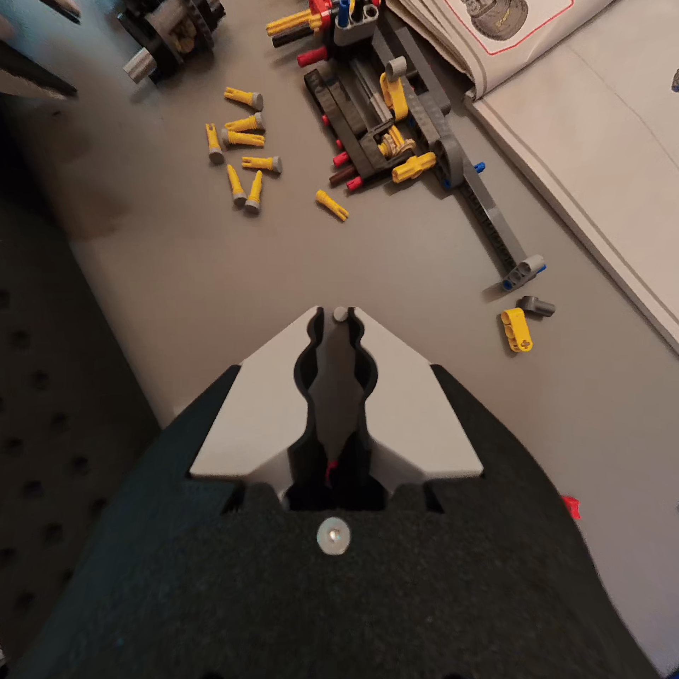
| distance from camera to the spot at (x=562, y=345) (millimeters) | 156 |
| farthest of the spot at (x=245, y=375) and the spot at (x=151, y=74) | spot at (x=151, y=74) |
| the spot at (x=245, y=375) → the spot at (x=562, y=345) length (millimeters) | 166 |
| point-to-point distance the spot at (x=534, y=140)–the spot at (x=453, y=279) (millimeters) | 90 |
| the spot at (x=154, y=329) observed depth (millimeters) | 155 |
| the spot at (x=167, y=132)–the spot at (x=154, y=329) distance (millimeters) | 113 |
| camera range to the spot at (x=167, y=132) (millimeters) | 162 |
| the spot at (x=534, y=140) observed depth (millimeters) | 159 |
